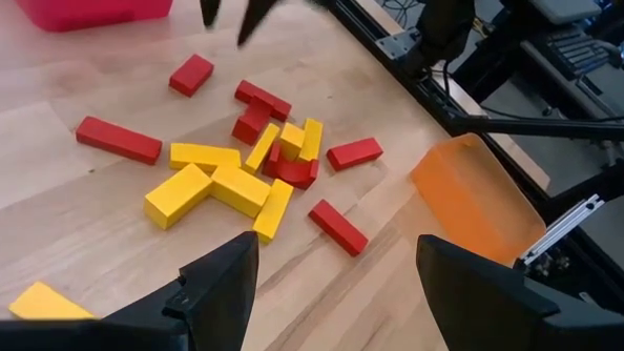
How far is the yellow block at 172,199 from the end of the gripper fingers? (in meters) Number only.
0.249
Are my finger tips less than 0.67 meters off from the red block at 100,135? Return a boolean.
true
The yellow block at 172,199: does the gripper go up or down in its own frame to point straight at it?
down
